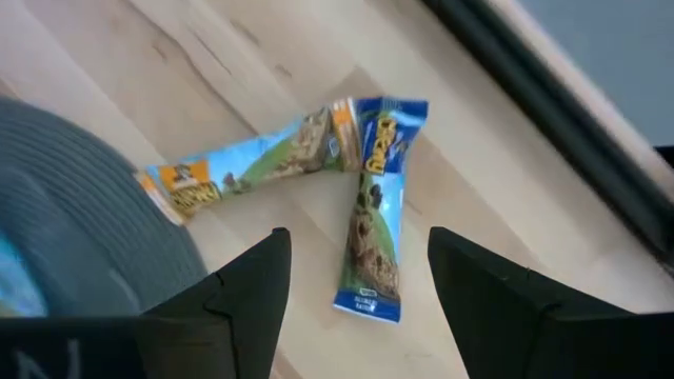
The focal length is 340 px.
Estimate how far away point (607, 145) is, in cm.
19.2
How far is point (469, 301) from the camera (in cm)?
8.3
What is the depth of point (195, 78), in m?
0.22
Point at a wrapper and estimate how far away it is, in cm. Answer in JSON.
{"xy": [390, 117], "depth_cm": 19.1}
